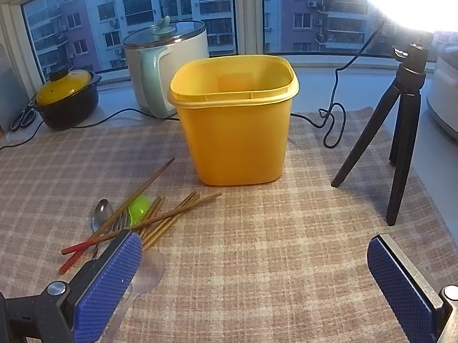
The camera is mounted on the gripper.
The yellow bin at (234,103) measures 4.8 inches across.
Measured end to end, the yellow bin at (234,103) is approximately 6.8 inches.
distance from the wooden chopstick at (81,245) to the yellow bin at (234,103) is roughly 9.7 inches
